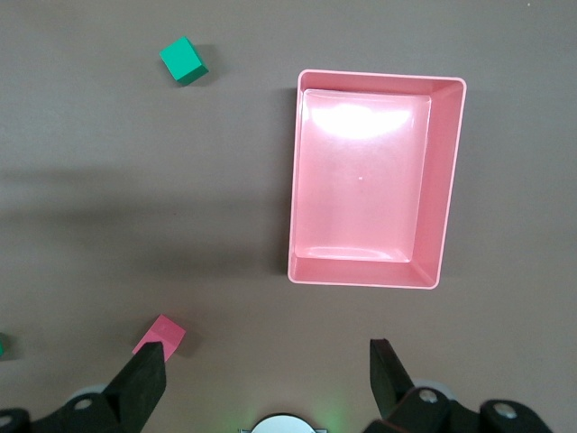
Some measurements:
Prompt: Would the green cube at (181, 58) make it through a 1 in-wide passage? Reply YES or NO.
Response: NO.

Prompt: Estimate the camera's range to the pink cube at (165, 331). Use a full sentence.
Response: The depth at the pink cube at (165, 331) is 25 in.

